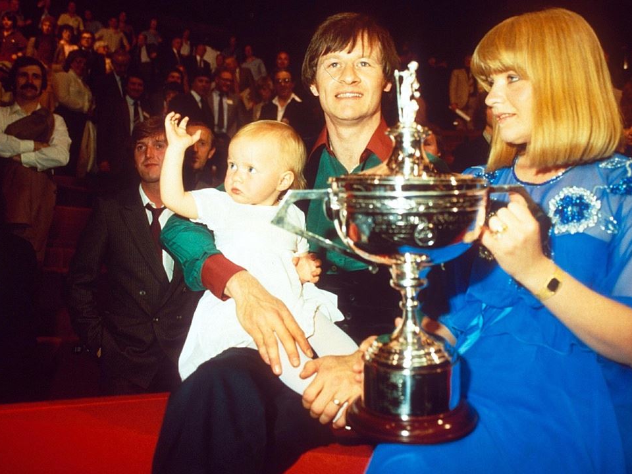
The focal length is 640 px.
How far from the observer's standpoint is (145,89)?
712 cm

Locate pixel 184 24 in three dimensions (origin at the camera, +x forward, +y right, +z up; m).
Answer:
(10.30, -2.09, 3.39)

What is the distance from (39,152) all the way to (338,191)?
437cm

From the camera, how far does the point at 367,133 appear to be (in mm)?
2055

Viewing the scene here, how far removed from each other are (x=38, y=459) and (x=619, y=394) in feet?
4.73

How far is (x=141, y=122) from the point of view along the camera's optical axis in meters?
3.32

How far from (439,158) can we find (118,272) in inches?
61.3

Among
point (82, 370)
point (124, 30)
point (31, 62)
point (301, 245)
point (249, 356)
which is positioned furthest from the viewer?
point (124, 30)

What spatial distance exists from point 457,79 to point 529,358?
8.57 metres

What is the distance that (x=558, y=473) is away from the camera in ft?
3.74

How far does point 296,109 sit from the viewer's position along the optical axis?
21.4 feet

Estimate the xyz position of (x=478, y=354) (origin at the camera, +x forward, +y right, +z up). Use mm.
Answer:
(1350, 348, -251)

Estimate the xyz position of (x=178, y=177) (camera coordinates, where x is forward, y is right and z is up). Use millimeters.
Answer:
(1670, -355, 154)

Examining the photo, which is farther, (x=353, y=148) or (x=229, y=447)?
(x=353, y=148)

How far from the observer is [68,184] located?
553cm

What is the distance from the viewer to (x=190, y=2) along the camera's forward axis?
11615 mm

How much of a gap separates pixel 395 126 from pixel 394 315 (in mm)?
827

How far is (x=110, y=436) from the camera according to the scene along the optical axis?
1.73 metres

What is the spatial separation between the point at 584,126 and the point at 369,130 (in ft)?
2.78

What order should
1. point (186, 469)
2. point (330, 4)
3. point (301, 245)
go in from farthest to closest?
point (330, 4)
point (301, 245)
point (186, 469)

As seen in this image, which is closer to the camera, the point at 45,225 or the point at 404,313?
the point at 404,313

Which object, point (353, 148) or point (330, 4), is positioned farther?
point (330, 4)

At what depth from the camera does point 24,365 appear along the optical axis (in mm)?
2710
